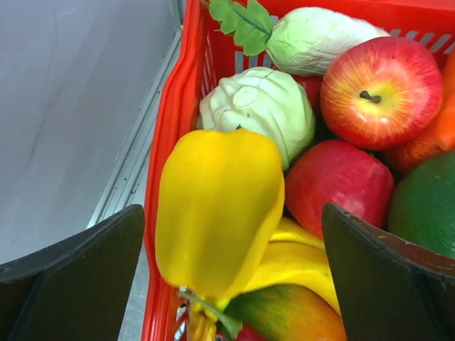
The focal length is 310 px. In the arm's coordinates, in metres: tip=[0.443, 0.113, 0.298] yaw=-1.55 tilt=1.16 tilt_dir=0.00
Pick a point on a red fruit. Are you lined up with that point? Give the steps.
Red fruit: at (336, 175)
Going straight down, the gripper lands at: (231, 211)
Error right in the image ≈ 0.070 m
Error up in the image ≈ 0.028 m
Image right, in the arm's axes = (cos(yaw), sin(yaw)) = (cos(-1.55), sin(-1.55)) = (0.021, -1.000)
Image up, in the arm's axes = (-sin(yaw), cos(yaw)) = (1.000, 0.021)
Move = error right * image right + error up * image up = 0.070 * (0.021, -1.000) + 0.028 * (1.000, 0.021) = (0.029, -0.069) m
New position = tip + move = (0.443, 0.113) + (0.029, -0.069) = (0.472, 0.044) m
Length of the move = sqrt(0.029^2 + (-0.069)^2) = 0.075 m
Lined up (within 0.02 m)? 0.075 >= 0.02, so no
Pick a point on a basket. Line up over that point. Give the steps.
Basket: at (431, 21)
Going straight down, the gripper lands at: (231, 211)
Error right in the image ≈ 0.172 m
Error up in the image ≈ 0.167 m
Image right, in the arm's axes = (cos(yaw), sin(yaw)) = (cos(-1.55), sin(-1.55)) = (0.021, -1.000)
Image up, in the arm's axes = (-sin(yaw), cos(yaw)) = (1.000, 0.021)
Move = error right * image right + error up * image up = 0.172 * (0.021, -1.000) + 0.167 * (1.000, 0.021) = (0.171, -0.168) m
New position = tip + move = (0.443, 0.113) + (0.171, -0.168) = (0.614, -0.055) m
Length of the move = sqrt(0.171^2 + (-0.168)^2) = 0.240 m
Already lined up (within 0.02 m)? 0.240 >= 0.02, so no
